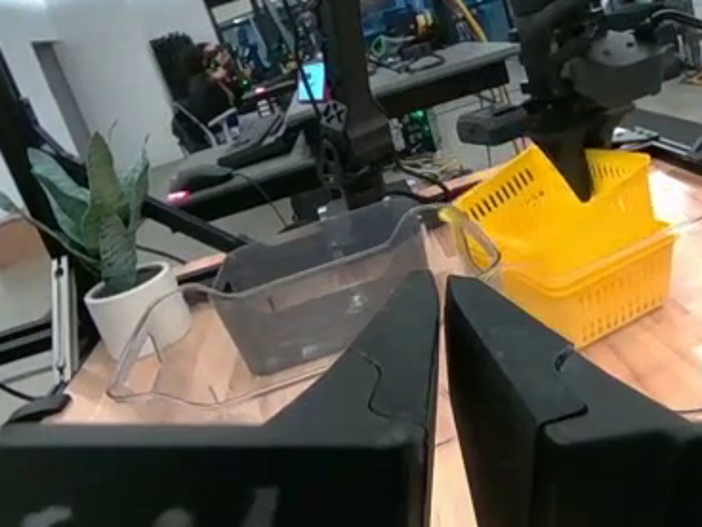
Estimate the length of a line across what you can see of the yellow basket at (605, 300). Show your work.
Actual span ≈ 12.4 cm
Edge pixels: (502, 277), (649, 196)
Apparent span = √((649 − 502)² + (277 − 196)²) = 168 px
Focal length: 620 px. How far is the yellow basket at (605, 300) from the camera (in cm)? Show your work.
Distance = focal length × actual span / apparent span = 620 × 12.4 / 168 = 45.8 cm
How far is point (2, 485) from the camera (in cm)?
3.5
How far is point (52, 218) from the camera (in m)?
0.71
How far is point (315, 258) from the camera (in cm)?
61.2
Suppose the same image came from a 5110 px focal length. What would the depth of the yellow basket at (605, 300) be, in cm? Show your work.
Distance = focal length × actual span / apparent span = 5110 × 12.4 / 168 = 377.2 cm
